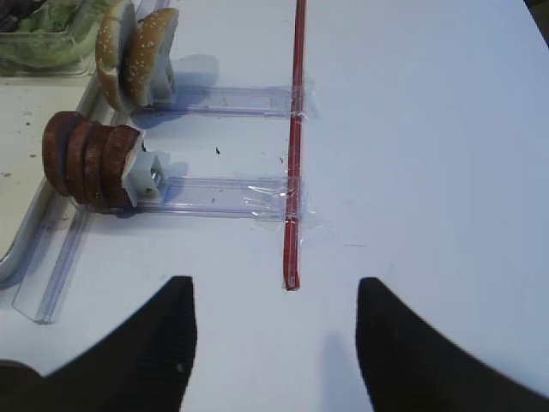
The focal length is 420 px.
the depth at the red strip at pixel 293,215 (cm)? 33.2 cm
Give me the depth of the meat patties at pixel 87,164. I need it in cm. 29.2 cm
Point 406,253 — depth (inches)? 12.3 in
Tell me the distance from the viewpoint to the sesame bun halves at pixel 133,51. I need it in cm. 33.4 cm
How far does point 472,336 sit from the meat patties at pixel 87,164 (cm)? 28.3 cm
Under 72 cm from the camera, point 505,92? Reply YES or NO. YES
